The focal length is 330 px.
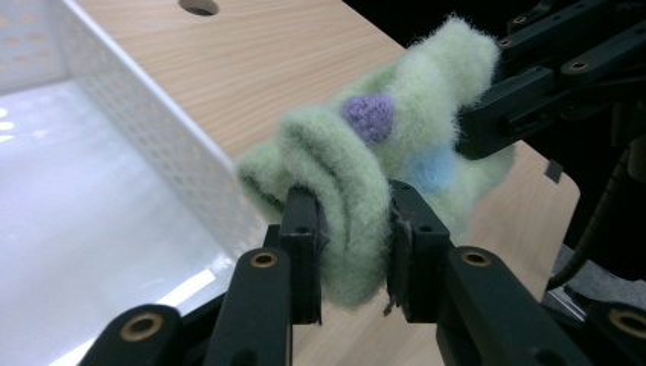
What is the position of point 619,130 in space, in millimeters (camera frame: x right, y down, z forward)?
(130, -23, 143)

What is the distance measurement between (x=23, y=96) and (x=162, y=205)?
0.148 metres

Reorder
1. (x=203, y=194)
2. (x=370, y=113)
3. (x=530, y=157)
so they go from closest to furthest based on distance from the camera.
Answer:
(x=370, y=113) < (x=203, y=194) < (x=530, y=157)

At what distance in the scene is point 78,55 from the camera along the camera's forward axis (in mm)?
255

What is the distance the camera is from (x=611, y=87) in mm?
109

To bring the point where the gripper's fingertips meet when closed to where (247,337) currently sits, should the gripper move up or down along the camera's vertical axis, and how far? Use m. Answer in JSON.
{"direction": "down", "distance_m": 0.016}

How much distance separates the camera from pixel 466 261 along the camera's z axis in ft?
0.215

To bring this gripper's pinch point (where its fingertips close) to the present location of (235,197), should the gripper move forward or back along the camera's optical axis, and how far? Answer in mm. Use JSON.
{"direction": "forward", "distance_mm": 83}

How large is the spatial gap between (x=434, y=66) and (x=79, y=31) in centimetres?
25.1

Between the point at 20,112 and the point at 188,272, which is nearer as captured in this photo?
the point at 188,272

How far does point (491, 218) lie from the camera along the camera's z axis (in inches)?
14.12

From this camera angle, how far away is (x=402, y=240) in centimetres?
7.6

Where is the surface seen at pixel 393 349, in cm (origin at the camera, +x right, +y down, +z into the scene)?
(5.3, 12.3, 24.0)

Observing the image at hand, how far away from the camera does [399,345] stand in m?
0.243

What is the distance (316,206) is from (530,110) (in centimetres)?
8.8

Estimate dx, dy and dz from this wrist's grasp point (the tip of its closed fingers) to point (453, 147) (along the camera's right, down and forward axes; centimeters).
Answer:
(3.8, -2.0, 0.9)

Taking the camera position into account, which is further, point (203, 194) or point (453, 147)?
point (203, 194)

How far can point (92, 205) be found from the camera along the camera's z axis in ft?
0.756

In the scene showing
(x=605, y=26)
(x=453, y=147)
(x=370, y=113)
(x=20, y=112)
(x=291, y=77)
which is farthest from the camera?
(x=291, y=77)

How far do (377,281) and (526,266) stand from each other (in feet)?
1.046

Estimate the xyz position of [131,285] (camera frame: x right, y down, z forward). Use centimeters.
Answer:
(-12.1, 6.6, 20.8)

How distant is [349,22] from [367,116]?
54.0 cm

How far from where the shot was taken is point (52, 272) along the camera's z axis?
0.199m

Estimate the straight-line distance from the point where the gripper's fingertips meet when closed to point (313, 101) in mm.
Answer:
294

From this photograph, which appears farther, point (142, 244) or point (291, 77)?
point (291, 77)

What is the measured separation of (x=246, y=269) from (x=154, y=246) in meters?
0.194

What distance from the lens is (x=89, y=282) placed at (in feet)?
0.661
